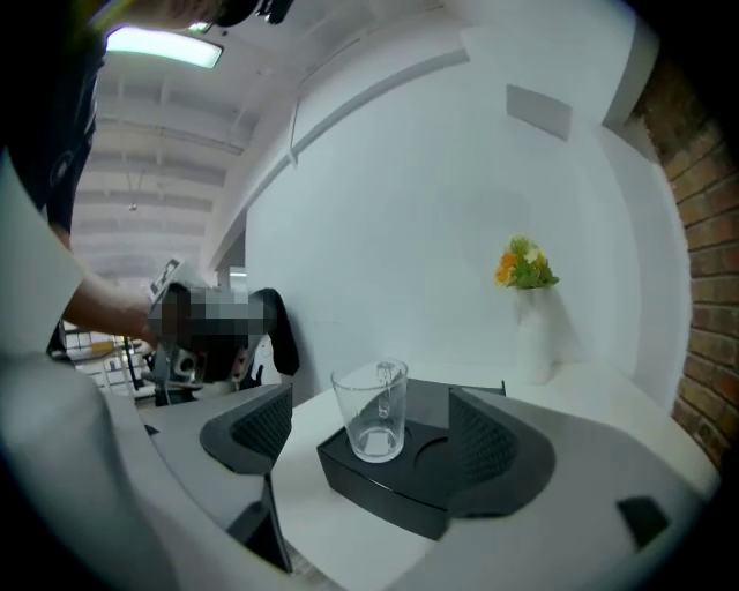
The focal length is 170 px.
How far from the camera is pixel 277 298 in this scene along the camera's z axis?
90.0 cm

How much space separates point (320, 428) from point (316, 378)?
2.412 feet

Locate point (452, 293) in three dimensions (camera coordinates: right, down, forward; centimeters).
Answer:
(26.8, -1.2, 53.8)

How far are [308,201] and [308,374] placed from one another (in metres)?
1.061

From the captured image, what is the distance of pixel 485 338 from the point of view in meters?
0.480

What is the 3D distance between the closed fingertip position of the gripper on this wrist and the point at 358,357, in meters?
0.704

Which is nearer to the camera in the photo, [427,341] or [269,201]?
[427,341]

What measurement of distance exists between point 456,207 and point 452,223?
0.191ft

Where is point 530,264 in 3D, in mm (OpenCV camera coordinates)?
(346, -70, 295)

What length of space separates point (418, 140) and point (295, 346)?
46.42 inches

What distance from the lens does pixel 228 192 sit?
210.2 cm

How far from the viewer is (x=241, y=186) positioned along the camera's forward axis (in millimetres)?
1633

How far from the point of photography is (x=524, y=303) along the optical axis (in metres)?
0.336

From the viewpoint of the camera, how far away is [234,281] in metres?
3.972

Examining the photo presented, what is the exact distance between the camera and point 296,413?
1.136ft

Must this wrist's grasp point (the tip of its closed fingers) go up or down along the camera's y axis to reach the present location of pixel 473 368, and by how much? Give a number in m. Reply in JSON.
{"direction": "down", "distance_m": 0.172}

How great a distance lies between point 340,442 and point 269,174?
175.4cm

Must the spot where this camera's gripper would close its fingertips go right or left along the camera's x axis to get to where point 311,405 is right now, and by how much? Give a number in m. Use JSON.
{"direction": "left", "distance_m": 0.139}

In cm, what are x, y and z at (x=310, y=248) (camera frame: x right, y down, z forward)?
(-33.6, -27.5, 93.4)

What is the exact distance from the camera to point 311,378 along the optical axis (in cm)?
100.4

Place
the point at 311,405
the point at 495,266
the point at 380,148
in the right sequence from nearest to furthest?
the point at 311,405 → the point at 495,266 → the point at 380,148

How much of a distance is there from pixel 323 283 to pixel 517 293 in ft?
2.666

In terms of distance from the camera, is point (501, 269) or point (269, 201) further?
point (269, 201)

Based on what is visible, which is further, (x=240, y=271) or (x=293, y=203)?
(x=240, y=271)

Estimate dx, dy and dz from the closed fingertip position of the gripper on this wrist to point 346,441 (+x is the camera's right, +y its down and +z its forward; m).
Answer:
(-0.020, 0.120, 0.067)

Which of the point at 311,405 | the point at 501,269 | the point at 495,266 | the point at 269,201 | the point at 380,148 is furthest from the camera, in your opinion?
the point at 269,201

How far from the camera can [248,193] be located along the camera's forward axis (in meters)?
1.438
